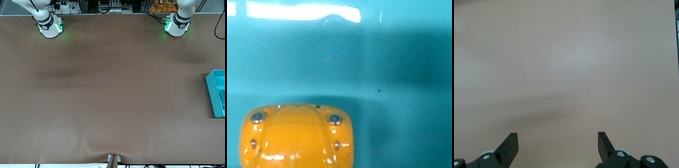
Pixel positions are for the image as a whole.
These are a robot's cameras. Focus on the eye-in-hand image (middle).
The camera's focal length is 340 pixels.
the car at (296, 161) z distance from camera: 0.13 m.
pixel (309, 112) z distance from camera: 0.15 m.
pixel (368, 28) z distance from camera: 0.18 m.
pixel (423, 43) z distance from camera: 0.19 m.
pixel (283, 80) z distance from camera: 0.19 m.
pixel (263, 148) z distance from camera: 0.13 m.
